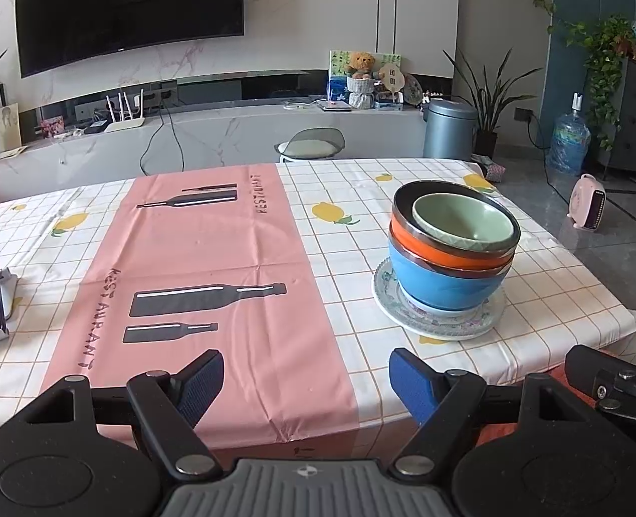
Query: Point 493,253 and point 191,315: which is further from the camera?
Result: point 191,315
Query: So how far away from us is point 48,398 in this picture (millimeters)?
Result: 71 millimeters
Query: I'd like the distance from the camera to point 511,137. Give it in millimeters.
Result: 2121 millimeters
Query: 900 millimeters — is point 513,282 closer than that to the camera? True or false?
Result: true
Query: I need to know: is point 273,207 over 1000 millimeters from the camera? True or false?
Result: false
